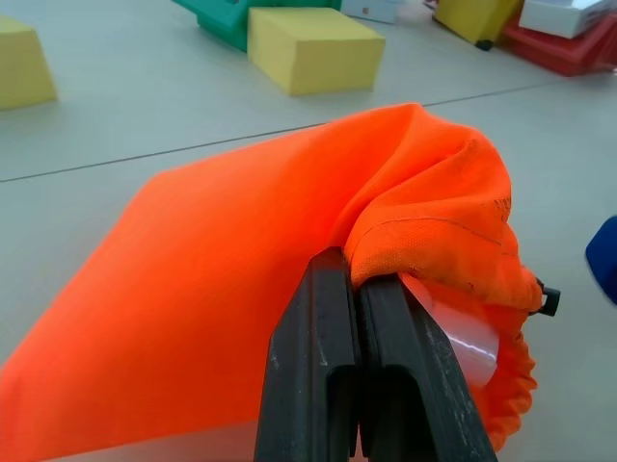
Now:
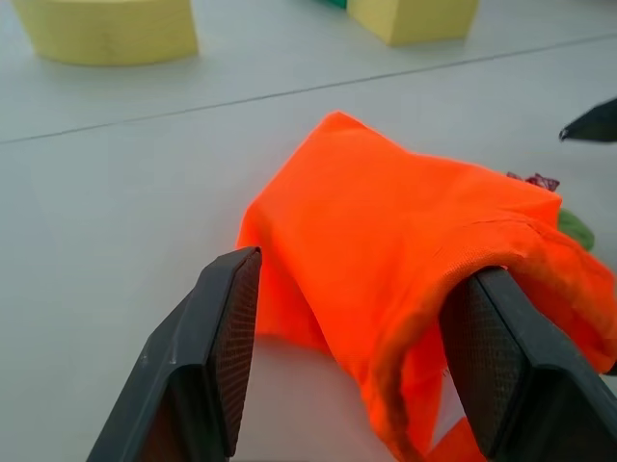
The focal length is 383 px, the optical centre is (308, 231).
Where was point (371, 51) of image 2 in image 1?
[270, 101]
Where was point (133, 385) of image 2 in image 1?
on the gripper
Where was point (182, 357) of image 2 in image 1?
on the gripper
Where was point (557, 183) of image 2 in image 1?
hidden
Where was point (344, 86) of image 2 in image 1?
[233, 144]
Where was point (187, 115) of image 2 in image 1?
[20, 185]
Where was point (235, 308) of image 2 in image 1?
on the gripper
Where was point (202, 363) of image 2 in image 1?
on the gripper
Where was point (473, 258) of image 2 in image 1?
moved
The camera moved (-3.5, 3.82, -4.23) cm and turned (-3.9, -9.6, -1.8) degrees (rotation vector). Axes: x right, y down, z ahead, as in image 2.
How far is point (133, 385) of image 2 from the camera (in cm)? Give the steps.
In image 1: it moves with the camera, so can't triangulate
Depth ~ 6.0 cm
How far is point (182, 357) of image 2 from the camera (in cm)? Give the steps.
In image 1: it moves with the camera, so can't triangulate
Depth ~ 6.1 cm
